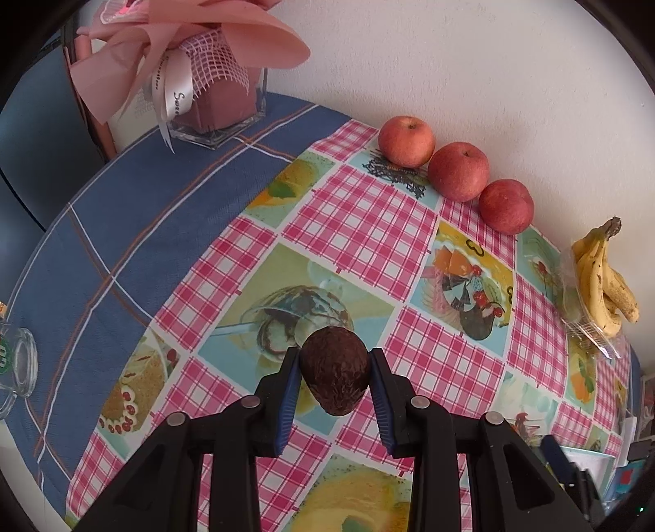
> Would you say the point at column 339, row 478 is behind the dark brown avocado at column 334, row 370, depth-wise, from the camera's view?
Yes.
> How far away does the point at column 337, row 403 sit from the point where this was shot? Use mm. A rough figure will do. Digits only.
108
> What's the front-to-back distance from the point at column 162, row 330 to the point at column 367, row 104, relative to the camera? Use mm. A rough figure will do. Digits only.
139
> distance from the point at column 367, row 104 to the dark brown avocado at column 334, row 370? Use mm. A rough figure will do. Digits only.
380
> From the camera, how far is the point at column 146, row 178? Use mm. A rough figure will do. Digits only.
229
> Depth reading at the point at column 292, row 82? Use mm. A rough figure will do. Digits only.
317
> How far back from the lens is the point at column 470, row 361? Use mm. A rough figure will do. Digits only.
193
